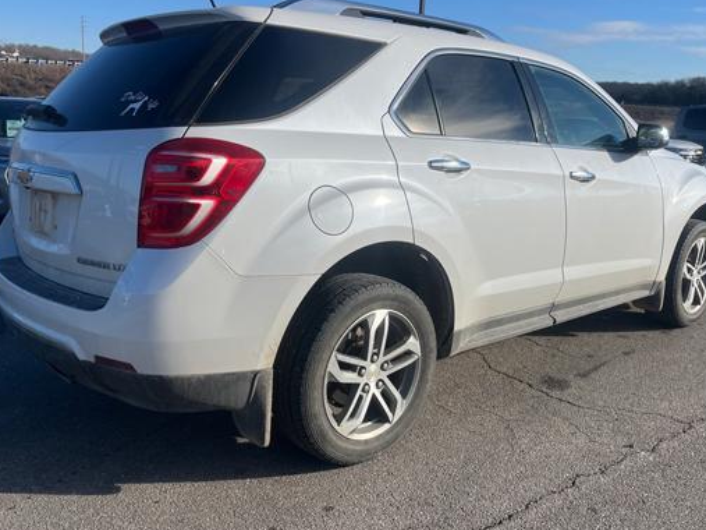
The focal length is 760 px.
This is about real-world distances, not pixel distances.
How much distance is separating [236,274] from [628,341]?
3.35 m

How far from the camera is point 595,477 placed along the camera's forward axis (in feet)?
10.6

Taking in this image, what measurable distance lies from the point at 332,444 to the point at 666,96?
64103 mm

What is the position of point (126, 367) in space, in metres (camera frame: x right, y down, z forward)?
(-0.82, 0.37, 2.77)

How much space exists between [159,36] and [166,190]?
0.92m

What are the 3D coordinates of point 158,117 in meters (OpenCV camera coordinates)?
(-0.74, -0.56, 2.88)

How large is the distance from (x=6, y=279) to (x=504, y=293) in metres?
2.37

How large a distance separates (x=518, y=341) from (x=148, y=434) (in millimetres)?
2560

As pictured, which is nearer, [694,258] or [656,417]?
[656,417]

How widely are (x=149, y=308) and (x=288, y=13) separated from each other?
1.40 metres

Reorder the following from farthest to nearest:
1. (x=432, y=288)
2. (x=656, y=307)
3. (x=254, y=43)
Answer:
(x=656, y=307) → (x=432, y=288) → (x=254, y=43)

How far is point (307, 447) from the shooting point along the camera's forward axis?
3.14 meters

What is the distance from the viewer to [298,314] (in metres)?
3.04

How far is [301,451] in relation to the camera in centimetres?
339

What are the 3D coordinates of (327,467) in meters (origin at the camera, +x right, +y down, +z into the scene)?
(-0.11, 0.87, 3.27)

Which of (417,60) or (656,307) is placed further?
(656,307)

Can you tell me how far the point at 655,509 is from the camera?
297 centimetres

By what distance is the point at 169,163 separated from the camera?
2.72m

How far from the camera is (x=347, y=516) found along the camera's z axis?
9.53 feet

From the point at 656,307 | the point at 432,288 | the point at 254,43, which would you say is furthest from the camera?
the point at 656,307

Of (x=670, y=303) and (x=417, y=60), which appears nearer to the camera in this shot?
(x=417, y=60)

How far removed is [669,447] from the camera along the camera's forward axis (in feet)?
11.5

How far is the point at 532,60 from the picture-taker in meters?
4.22
